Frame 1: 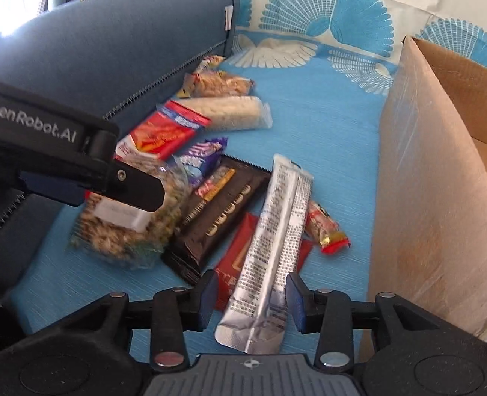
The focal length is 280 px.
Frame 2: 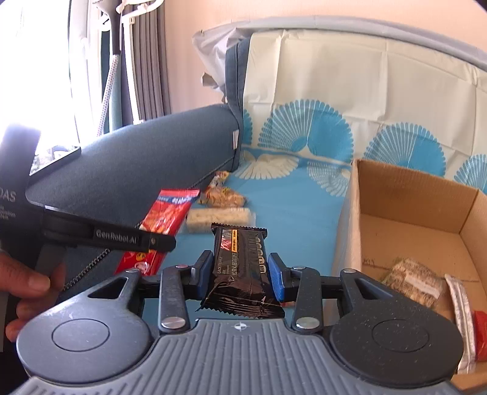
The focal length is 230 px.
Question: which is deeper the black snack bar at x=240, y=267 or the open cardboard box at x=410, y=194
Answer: the open cardboard box

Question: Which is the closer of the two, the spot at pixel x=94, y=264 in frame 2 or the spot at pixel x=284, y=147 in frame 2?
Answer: the spot at pixel x=94, y=264 in frame 2

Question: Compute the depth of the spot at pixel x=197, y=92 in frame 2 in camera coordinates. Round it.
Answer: about 88 cm

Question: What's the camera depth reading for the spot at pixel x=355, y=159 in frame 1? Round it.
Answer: about 28 cm

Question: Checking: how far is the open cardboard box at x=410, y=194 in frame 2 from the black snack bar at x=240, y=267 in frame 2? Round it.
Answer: about 35 cm

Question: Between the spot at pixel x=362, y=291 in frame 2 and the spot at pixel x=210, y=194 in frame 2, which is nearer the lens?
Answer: the spot at pixel x=362, y=291 in frame 2

